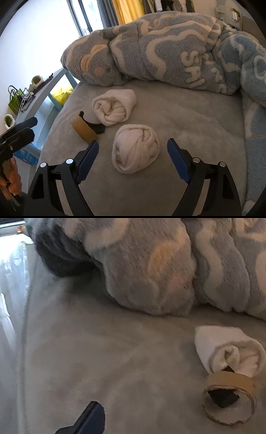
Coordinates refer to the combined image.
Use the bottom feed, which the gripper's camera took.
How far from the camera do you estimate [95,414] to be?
4.24 inches

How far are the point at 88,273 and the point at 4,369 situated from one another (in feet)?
1.98

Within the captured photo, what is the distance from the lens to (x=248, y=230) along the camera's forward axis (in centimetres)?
29.6

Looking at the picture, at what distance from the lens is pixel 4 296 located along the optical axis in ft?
3.42

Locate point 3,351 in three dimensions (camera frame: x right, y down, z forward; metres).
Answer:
(-0.506, 0.087, 0.788)

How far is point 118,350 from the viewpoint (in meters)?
0.24

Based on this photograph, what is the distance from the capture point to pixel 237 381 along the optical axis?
161 mm

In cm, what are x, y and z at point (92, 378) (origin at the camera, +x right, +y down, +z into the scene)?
(-3.8, 4.7, 20.6)

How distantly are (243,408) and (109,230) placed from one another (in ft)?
0.69

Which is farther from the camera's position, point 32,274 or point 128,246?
point 32,274

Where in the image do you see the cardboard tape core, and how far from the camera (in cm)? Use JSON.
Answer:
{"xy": [230, 399], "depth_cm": 18.3}

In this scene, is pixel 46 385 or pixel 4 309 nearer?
pixel 46 385

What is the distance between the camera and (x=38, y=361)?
229mm

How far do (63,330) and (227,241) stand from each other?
0.756 feet

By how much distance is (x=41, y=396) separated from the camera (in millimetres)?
195

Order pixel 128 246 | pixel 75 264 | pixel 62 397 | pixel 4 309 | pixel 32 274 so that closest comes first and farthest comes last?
1. pixel 62 397
2. pixel 128 246
3. pixel 75 264
4. pixel 32 274
5. pixel 4 309

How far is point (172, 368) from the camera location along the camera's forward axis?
0.731ft

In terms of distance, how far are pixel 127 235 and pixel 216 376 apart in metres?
0.15
